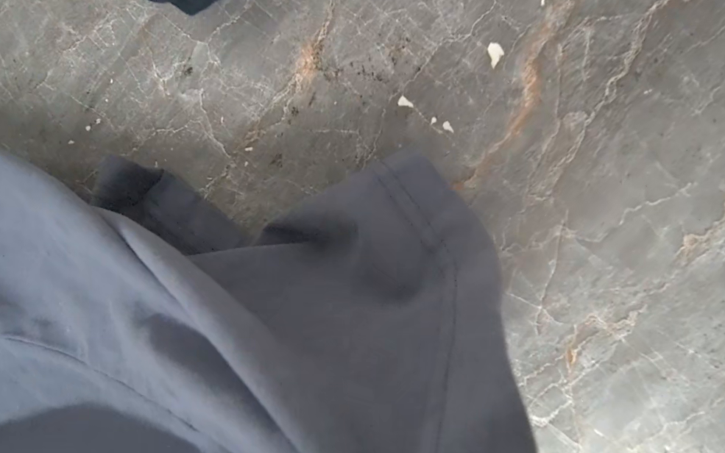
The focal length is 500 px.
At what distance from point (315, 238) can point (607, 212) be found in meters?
0.14

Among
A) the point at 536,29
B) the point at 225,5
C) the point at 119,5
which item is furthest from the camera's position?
the point at 119,5

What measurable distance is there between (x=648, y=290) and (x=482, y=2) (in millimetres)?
147

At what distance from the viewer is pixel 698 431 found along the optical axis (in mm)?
192

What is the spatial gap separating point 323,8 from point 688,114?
18.1cm

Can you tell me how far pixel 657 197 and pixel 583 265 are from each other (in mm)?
42

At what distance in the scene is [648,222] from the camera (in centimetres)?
20.6

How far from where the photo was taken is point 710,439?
19.0 cm

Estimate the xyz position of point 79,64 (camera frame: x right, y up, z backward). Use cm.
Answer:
(-15.9, 8.5, -31.0)

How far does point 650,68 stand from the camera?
211 millimetres

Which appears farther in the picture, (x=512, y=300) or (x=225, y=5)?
(x=225, y=5)

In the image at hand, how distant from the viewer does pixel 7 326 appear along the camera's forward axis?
283mm

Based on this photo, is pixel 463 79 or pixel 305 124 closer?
pixel 463 79

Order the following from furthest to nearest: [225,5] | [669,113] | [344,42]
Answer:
1. [225,5]
2. [344,42]
3. [669,113]

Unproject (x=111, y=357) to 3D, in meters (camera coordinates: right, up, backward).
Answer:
(-0.122, -0.062, -0.257)

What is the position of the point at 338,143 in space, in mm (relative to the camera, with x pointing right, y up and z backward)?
(-10, 38, -255)

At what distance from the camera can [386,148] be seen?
9.73 inches

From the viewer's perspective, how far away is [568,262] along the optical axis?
21.5 centimetres

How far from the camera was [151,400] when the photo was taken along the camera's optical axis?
0.25m

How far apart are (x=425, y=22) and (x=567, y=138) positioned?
3.43 inches

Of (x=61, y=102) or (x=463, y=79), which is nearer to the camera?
(x=463, y=79)

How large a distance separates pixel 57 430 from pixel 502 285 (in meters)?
0.24

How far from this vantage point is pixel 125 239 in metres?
0.23
